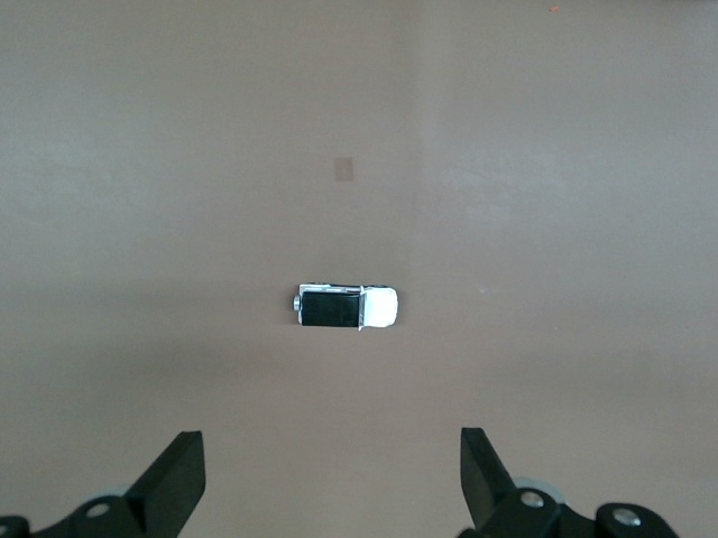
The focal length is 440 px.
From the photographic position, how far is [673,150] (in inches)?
22.86

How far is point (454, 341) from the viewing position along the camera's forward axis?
0.59 metres

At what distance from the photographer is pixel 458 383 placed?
1.972ft

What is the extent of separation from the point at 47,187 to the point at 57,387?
0.26m

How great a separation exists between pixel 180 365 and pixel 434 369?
1.119 ft

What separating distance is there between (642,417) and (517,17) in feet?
1.90

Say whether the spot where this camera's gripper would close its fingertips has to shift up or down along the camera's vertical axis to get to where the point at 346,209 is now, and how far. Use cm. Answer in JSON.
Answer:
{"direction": "up", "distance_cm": 14.6}

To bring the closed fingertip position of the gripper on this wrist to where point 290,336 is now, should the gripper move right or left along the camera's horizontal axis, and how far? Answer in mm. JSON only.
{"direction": "left", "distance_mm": 86}

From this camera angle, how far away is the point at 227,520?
60.2 centimetres

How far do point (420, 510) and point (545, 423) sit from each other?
0.22 meters

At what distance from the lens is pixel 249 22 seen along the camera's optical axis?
52.7cm

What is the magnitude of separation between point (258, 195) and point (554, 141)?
0.39 m

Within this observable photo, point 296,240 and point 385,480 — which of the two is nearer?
point 296,240

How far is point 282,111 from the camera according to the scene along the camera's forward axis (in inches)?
21.37

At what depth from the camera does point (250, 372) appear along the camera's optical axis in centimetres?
58.1

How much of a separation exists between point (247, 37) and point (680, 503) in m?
0.89

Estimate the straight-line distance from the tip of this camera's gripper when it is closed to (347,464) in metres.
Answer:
0.49

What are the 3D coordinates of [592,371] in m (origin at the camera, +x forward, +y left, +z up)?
(0.611, -0.326, -0.138)

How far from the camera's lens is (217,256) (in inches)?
22.02

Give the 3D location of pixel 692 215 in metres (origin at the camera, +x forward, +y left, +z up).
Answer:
(0.593, -0.455, 0.080)

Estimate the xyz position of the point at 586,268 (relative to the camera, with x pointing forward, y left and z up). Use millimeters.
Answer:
(592, -306, 7)

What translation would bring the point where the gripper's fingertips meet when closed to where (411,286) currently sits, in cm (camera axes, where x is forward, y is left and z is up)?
(41.7, -7.5, 4.6)

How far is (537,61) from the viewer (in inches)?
21.88

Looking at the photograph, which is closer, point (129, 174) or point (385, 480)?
point (129, 174)
